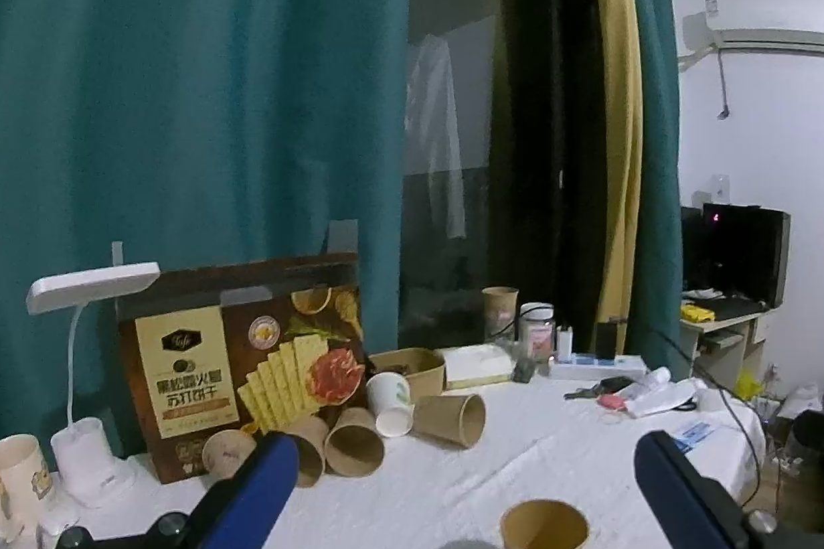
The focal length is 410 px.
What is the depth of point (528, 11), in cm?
119.1
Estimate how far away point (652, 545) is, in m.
0.341
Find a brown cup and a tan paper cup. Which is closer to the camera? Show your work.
Brown cup: at (456, 416), depth ≈ 52.3 cm
Tan paper cup: at (545, 534), depth ≈ 32.2 cm
Compare the depths: 32.2 < 52.3
Answer: tan paper cup
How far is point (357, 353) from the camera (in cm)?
57.2
